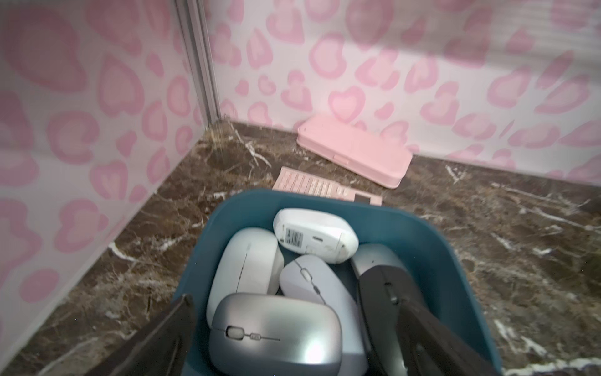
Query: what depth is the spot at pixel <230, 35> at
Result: 37 cm
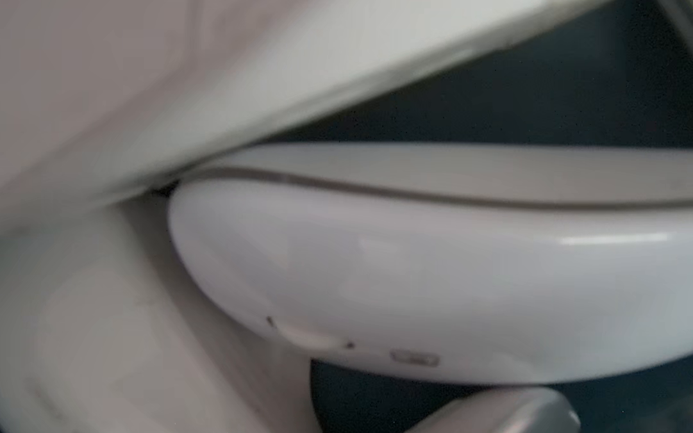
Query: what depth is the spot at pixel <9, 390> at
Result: 9 cm
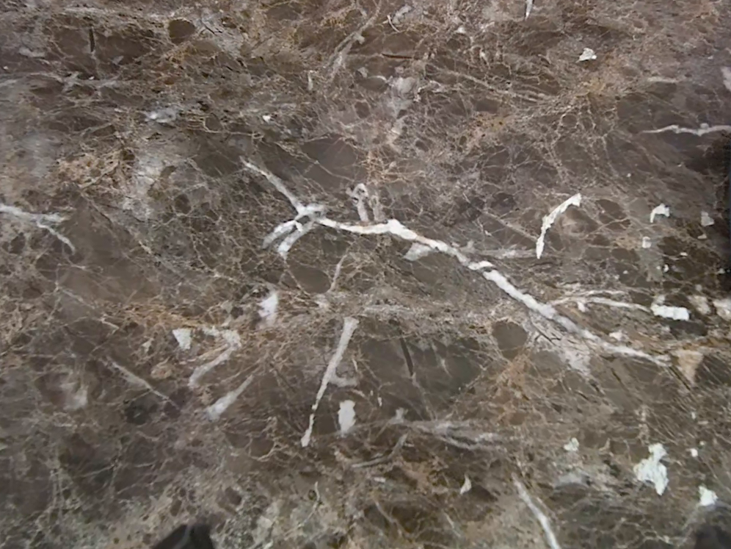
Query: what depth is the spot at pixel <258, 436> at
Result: 22 cm
